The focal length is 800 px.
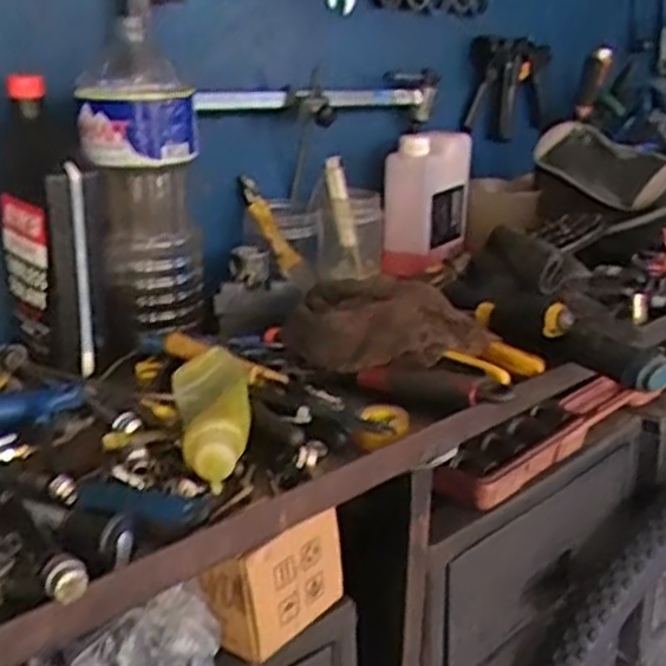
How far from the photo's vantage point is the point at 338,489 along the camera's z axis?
0.523 meters

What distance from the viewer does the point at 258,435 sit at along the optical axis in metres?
0.573

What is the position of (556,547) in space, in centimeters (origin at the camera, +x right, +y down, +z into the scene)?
(23.6, 22.6, 83.9)

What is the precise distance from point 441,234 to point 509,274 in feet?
0.717

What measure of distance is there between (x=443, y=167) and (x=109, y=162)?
1.442 feet

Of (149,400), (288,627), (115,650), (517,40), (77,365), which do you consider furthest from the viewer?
(517,40)

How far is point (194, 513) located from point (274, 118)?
21.77 inches

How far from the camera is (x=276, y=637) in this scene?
1.776ft

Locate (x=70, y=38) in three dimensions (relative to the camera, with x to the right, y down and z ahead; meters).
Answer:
(-0.240, -0.270, 0.736)

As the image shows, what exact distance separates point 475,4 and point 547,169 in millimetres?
240

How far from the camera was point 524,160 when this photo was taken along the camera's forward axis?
119.5 centimetres

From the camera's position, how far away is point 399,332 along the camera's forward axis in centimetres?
66.5

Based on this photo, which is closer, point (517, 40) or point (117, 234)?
point (117, 234)

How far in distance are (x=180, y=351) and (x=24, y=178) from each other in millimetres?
224

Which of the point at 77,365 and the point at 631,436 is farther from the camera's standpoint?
the point at 631,436

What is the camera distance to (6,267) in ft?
2.403

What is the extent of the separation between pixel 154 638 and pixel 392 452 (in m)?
0.194

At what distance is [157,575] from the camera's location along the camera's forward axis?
44.2 cm

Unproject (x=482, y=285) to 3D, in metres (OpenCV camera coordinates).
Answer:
(0.158, -0.050, 0.841)

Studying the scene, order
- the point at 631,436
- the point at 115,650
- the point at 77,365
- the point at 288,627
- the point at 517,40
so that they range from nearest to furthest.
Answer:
the point at 115,650
the point at 288,627
the point at 77,365
the point at 631,436
the point at 517,40

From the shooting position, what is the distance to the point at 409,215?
0.998 metres

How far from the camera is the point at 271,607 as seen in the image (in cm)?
53.5
